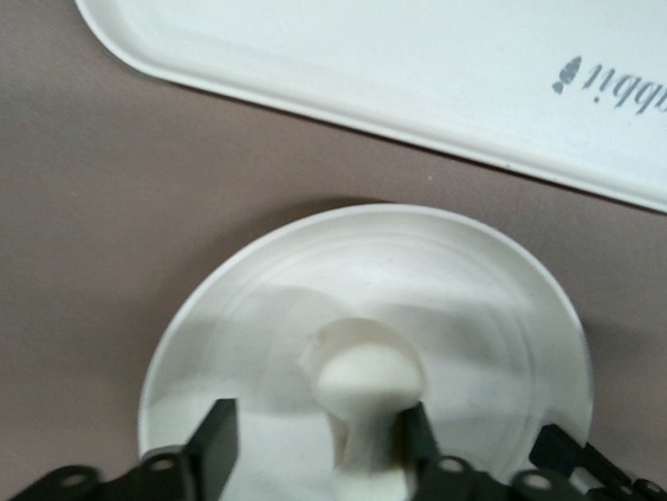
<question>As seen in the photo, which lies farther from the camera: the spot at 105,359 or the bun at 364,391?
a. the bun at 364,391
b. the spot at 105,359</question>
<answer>b</answer>
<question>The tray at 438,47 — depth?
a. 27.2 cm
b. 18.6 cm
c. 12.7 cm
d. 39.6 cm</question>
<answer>b</answer>
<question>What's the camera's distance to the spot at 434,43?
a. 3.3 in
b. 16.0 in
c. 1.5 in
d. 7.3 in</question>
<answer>d</answer>
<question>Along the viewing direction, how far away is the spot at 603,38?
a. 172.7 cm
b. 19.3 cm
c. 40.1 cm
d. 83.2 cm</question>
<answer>b</answer>
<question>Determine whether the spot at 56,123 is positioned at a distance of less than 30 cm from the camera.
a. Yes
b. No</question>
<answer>a</answer>
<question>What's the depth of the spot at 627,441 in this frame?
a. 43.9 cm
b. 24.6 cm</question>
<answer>b</answer>
